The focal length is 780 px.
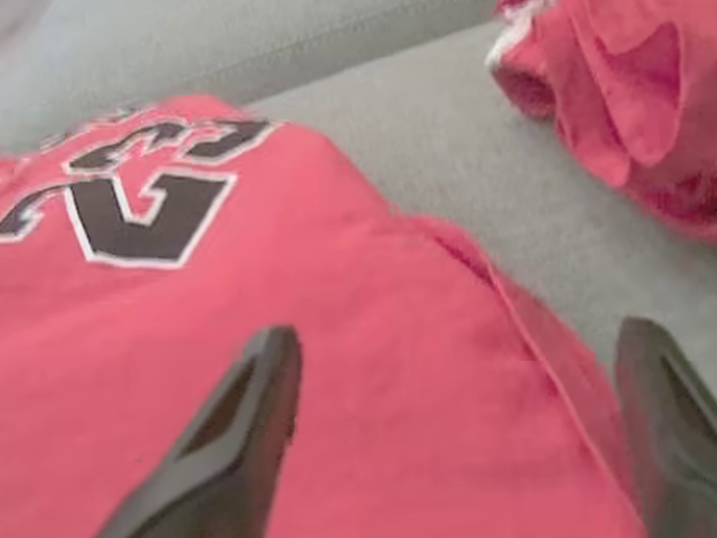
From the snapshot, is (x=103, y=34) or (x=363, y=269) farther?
(x=103, y=34)

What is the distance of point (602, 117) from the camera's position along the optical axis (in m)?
0.205

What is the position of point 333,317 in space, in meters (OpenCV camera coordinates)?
(-0.006, 0.012, 0.201)

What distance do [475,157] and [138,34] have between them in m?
0.444

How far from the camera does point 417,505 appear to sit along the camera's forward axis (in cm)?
16.3

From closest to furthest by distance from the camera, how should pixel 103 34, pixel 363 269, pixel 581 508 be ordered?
pixel 581 508 → pixel 363 269 → pixel 103 34

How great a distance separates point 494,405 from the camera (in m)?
0.172

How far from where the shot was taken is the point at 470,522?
6.20 inches

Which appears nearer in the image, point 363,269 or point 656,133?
point 656,133

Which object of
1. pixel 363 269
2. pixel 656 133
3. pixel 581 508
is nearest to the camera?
pixel 581 508

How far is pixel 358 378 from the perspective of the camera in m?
0.187

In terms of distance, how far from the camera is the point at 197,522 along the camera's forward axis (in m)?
0.081

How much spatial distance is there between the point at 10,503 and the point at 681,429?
165 mm

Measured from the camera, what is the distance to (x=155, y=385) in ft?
0.669

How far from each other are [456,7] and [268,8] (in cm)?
14.4

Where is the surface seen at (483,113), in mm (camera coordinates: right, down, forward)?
(48, -60, 300)

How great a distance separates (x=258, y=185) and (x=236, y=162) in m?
0.017

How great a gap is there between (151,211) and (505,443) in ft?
0.467

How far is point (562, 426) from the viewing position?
0.164 metres

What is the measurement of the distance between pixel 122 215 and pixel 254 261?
58mm

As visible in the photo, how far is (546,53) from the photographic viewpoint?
0.213 m

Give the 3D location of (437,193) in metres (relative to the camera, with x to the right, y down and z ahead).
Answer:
(0.027, -0.025, 0.264)
